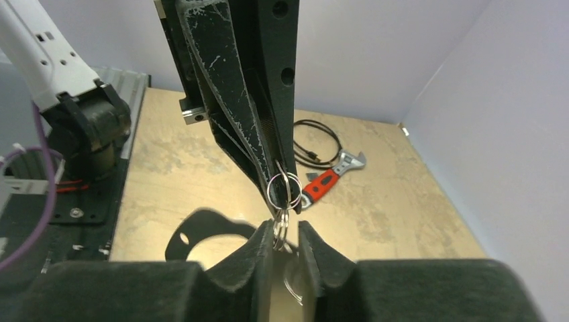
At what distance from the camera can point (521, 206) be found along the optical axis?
0.60 m

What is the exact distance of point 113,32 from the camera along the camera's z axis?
0.59 metres

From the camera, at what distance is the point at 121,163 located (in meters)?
0.48

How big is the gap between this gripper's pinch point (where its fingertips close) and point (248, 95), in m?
0.07

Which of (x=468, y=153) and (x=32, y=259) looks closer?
(x=32, y=259)

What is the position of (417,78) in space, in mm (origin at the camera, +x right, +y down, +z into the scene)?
(362, -248, 827)

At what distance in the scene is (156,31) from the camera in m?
0.60

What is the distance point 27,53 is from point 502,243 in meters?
0.86

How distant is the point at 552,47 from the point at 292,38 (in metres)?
0.70

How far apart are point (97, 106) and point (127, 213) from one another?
0.16 metres

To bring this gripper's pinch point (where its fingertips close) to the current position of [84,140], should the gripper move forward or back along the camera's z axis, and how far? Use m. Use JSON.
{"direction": "forward", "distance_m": 0.209}

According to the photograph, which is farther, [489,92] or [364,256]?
[489,92]

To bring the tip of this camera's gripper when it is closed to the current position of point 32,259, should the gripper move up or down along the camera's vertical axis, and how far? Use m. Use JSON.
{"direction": "down", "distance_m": 0.088}

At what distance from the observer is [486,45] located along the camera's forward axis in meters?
0.70

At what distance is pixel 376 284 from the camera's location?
0.03 m

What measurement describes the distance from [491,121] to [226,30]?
2.409 feet

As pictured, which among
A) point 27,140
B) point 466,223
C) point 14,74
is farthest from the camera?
point 466,223

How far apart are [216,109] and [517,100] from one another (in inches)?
27.77

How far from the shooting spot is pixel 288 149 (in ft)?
0.54

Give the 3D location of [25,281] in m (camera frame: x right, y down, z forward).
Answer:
(-0.304, 0.134, 0.332)

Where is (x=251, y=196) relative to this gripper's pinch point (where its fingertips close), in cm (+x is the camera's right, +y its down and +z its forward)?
(-6.7, 3.2, 38.0)

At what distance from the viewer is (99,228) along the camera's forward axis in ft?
1.32

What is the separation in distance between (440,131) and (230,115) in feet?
2.58

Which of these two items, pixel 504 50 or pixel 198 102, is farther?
pixel 504 50

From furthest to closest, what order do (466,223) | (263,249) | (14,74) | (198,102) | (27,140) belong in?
(466,223) → (14,74) → (27,140) → (198,102) → (263,249)

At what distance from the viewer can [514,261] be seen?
60.0 cm

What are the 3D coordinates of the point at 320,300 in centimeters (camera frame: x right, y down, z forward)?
(0.5, 2.2, 4.8)
